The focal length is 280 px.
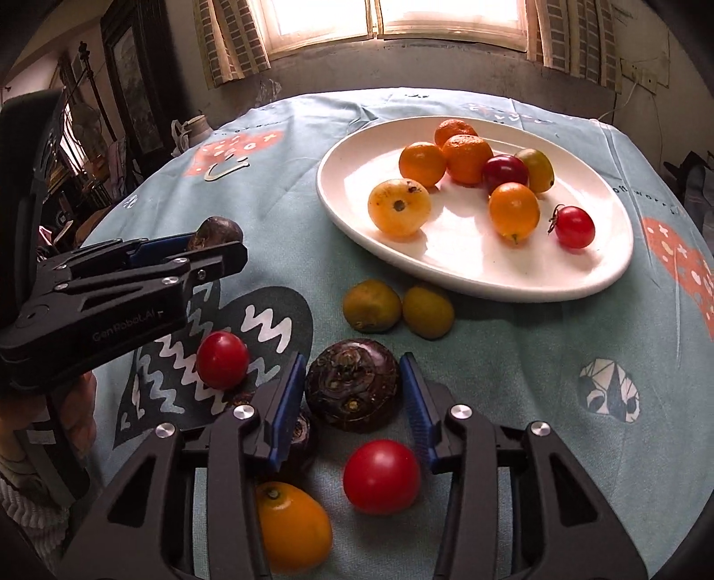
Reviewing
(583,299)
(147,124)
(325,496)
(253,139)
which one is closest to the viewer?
(325,496)

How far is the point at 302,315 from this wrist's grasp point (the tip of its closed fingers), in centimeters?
4.5

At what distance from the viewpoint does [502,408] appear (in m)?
0.102

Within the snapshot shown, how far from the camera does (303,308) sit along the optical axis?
15.5 centimetres

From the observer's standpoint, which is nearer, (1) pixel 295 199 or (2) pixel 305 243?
(2) pixel 305 243

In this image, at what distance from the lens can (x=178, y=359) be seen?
14.5cm

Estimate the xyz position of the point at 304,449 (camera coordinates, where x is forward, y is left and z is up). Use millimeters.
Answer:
(96, 20, -64)

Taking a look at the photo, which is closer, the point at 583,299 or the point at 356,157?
the point at 583,299

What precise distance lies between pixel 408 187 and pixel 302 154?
19.2 centimetres

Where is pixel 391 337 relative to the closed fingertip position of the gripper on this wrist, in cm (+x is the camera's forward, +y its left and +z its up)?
(0.8, -1.8, 1.3)

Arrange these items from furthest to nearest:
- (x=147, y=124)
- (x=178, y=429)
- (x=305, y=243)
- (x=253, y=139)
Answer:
(x=147, y=124)
(x=253, y=139)
(x=305, y=243)
(x=178, y=429)

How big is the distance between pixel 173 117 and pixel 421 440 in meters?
1.719

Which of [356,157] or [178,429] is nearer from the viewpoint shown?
[178,429]

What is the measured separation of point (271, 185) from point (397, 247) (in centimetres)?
16.1

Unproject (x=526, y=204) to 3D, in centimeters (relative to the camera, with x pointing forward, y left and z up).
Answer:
(13.7, -10.5, 5.3)

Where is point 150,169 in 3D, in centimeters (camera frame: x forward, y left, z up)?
(129.6, 133.1, 80.0)

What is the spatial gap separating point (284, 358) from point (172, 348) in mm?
85

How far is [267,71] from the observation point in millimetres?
888

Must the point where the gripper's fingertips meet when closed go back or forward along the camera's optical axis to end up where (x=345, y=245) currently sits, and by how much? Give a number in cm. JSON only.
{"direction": "forward", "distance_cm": 5.3}

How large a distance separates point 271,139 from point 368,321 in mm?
320

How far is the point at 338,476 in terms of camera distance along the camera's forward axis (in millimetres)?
98

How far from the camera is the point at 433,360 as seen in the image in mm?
125

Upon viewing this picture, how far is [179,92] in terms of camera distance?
98.7 centimetres

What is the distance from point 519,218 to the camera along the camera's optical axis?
140 millimetres

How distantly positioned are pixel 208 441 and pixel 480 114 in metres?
0.438

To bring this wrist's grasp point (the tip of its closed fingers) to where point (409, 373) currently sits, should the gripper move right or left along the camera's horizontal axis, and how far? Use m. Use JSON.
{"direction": "right", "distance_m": 0.021}

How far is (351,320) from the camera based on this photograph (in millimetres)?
135
